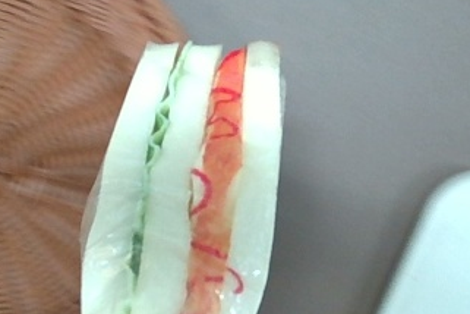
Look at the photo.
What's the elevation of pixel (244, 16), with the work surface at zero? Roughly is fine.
approx. 0.00 m
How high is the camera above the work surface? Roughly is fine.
approx. 0.34 m
